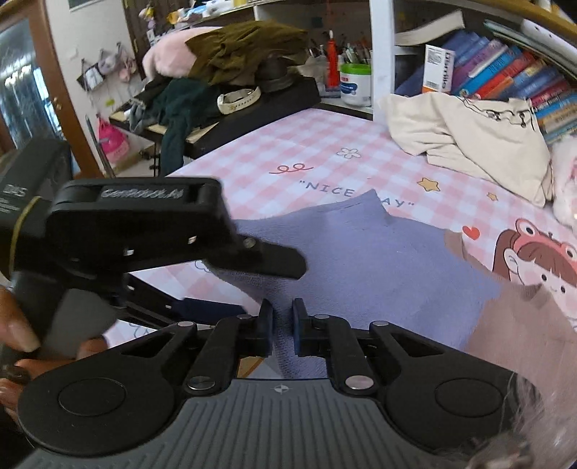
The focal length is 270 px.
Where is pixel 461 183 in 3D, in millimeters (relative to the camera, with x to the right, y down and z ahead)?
(278, -87, 336)

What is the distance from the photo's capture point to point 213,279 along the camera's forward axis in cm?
26.7

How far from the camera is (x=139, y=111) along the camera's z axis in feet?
2.042

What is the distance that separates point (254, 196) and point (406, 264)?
0.703 ft

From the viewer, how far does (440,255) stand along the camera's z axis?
9.09 inches

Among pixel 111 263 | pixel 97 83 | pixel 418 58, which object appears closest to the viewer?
pixel 111 263

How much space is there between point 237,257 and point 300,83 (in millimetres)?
594

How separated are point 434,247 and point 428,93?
13.19 inches

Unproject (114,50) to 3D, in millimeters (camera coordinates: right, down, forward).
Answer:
(-1417, -1636, 1560)

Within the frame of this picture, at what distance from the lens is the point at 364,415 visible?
45mm

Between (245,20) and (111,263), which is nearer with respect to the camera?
(111,263)

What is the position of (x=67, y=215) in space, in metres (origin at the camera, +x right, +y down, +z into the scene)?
(-0.085, -0.010, 0.084)

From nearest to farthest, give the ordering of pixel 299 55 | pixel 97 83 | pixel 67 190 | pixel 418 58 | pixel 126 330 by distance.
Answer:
1. pixel 67 190
2. pixel 126 330
3. pixel 418 58
4. pixel 299 55
5. pixel 97 83

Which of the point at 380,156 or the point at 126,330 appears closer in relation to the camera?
the point at 126,330

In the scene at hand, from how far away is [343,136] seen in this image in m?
0.468

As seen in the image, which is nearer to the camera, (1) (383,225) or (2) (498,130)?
(1) (383,225)

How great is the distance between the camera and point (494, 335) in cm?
17.0

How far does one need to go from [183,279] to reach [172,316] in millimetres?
93

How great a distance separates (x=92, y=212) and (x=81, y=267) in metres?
0.041

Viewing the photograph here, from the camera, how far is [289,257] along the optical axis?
138 mm

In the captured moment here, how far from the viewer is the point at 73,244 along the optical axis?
9.6 centimetres

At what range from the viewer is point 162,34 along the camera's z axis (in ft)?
4.422

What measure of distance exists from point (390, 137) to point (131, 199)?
482 mm
